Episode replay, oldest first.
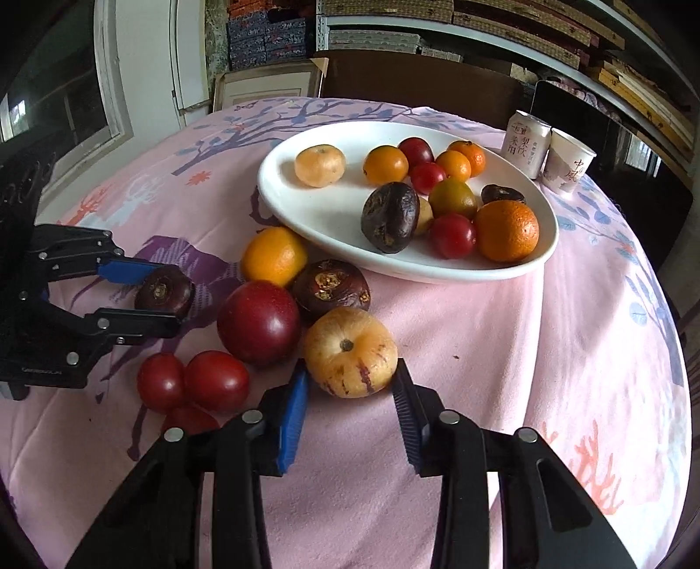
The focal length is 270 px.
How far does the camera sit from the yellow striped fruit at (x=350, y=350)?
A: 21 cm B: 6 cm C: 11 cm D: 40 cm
C: 11 cm

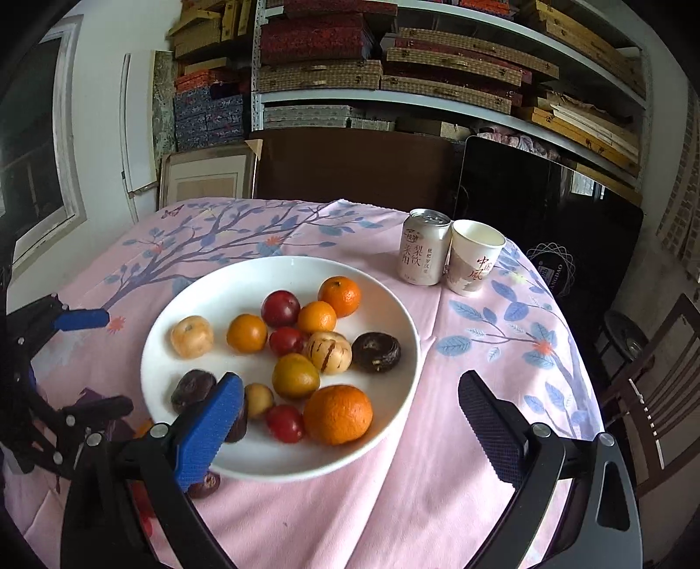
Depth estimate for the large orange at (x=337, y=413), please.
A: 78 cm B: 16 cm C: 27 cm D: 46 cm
B: 16 cm

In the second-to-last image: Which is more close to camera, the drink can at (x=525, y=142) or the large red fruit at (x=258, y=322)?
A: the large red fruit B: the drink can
A: the large red fruit

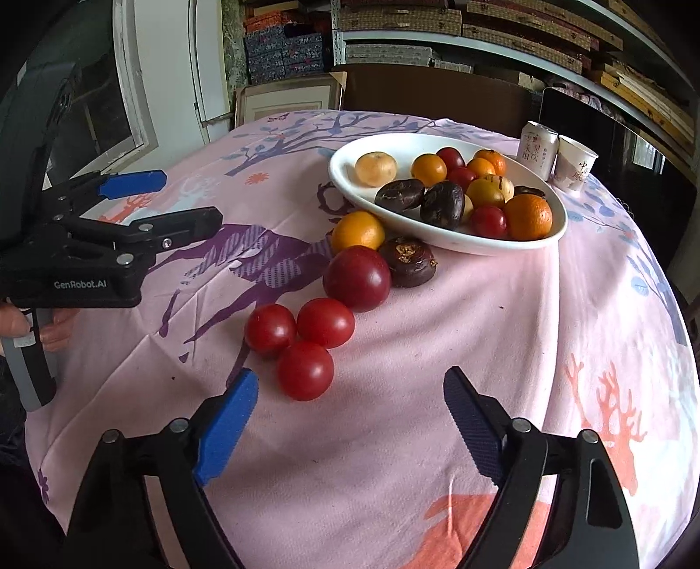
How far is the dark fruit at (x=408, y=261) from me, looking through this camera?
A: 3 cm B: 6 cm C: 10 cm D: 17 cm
D: 17 cm

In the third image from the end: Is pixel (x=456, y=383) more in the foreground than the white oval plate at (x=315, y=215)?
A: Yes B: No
A: Yes

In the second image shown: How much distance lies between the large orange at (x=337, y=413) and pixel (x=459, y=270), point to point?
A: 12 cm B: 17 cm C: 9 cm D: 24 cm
D: 24 cm

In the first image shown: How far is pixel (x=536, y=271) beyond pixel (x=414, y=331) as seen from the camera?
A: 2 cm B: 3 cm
B: 3 cm

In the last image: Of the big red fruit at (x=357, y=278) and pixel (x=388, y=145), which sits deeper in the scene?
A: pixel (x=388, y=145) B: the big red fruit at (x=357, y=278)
A: pixel (x=388, y=145)

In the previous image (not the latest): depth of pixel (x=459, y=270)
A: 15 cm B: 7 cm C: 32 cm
C: 32 cm

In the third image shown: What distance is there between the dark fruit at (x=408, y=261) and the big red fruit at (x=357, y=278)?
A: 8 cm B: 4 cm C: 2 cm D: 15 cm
B: 4 cm

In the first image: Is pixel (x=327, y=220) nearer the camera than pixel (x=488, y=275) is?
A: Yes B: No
B: No

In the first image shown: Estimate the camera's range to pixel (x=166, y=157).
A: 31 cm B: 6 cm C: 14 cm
A: 31 cm

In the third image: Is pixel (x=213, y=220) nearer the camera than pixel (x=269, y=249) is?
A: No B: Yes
B: Yes

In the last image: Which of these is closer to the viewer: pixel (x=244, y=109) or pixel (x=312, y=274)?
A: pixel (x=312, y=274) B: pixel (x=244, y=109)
A: pixel (x=312, y=274)

